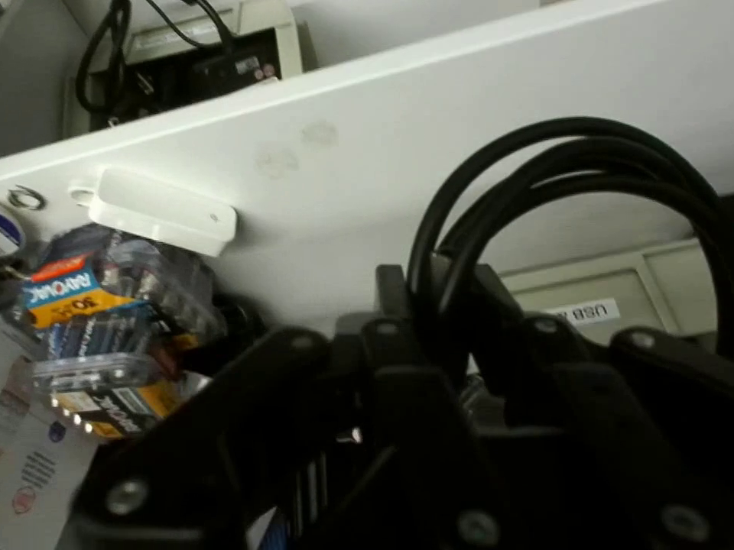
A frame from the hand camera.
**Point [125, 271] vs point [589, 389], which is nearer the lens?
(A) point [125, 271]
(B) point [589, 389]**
B

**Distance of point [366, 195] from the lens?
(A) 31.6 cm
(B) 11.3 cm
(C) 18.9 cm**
A

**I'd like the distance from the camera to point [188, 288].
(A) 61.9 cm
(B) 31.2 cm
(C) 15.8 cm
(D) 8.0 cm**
B

